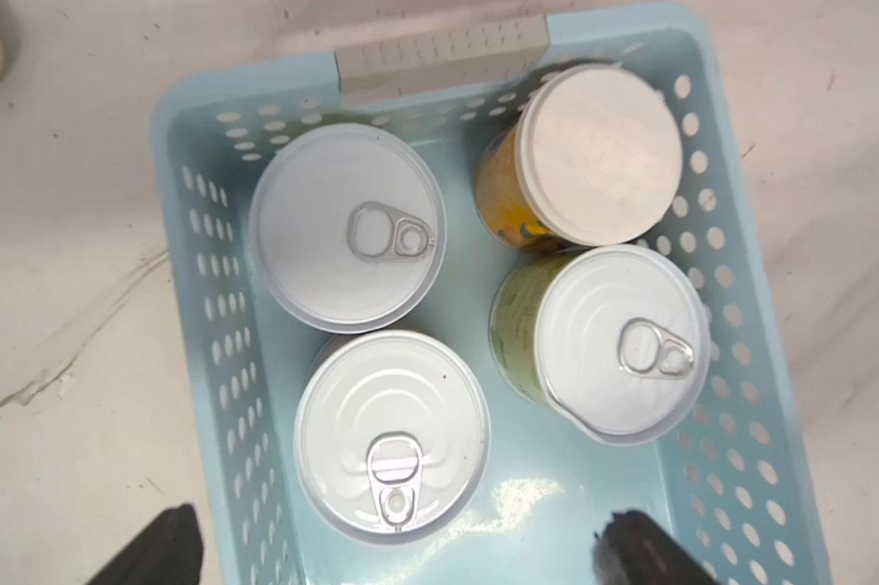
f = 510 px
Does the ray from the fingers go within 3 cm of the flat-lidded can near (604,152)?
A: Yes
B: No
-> B
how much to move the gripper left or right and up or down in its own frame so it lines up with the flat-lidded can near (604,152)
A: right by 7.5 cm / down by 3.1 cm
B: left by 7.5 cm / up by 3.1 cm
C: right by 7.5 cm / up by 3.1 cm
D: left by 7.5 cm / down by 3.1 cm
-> C
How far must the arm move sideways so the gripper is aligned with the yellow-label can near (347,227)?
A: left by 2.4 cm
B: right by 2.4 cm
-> A
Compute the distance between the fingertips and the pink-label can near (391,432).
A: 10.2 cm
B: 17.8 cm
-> A
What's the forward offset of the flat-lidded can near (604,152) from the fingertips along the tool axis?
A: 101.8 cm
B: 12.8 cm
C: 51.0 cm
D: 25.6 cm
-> B
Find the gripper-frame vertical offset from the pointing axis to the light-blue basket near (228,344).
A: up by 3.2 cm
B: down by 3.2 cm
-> B
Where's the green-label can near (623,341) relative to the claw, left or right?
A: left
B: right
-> B
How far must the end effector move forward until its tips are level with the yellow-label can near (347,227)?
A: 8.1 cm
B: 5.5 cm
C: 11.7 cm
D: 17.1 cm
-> C
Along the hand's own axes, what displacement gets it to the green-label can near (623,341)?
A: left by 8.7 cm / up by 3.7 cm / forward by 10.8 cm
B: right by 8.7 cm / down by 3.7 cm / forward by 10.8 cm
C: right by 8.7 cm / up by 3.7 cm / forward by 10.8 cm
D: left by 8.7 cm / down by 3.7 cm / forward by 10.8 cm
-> B
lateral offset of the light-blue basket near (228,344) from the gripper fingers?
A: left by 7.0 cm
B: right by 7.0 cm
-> A
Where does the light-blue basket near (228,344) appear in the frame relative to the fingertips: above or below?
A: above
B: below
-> A
